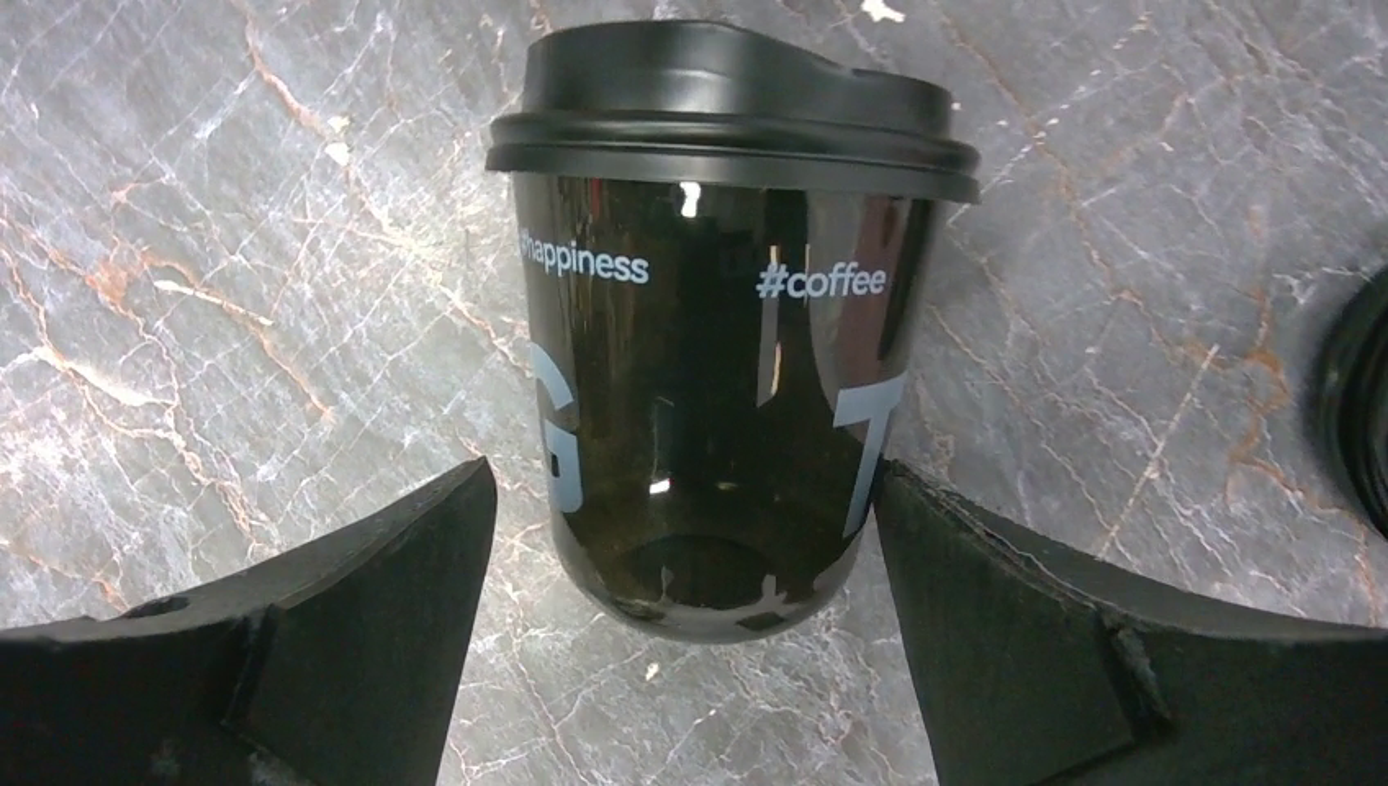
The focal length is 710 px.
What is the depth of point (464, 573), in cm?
12.9
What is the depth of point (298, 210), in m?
0.187
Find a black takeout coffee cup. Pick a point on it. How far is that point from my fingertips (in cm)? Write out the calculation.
Where the fingertips would meet: at (682, 475), depth ≈ 15.0 cm
Black takeout coffee cup: at (712, 377), depth ≈ 10.7 cm
Forward = object depth - fingertip depth = 10.7 - 15.0 = -4.3 cm
Right of the fingertips ≈ 0.5 cm
Down from the fingertips ≈ -1.9 cm
Total distance = √(forward² + right² + down²) = √((-4.3)² + 0.5² + (-1.9)²) = 4.7 cm
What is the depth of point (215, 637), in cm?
6.2
